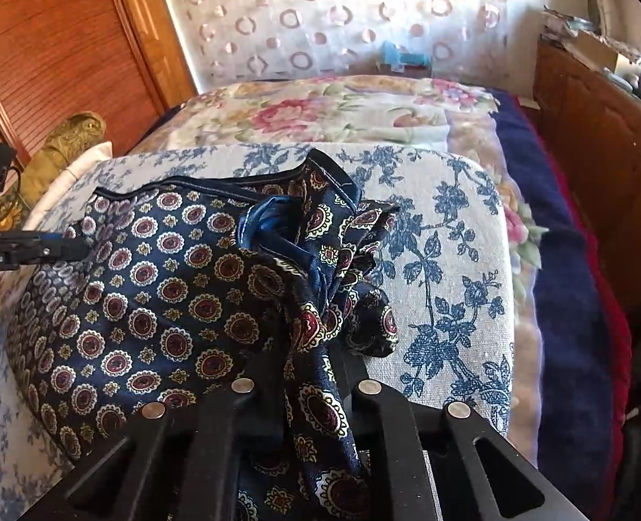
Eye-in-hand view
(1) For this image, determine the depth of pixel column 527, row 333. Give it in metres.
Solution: 0.349 m, roughly.
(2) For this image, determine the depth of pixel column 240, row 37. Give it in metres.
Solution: 1.480 m, roughly.
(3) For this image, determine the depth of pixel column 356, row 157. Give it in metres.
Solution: 0.220 m, roughly.
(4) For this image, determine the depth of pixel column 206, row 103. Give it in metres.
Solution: 1.085 m, roughly.
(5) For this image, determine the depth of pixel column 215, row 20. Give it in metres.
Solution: 1.378 m, roughly.
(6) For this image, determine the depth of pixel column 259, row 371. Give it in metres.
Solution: 0.086 m, roughly.
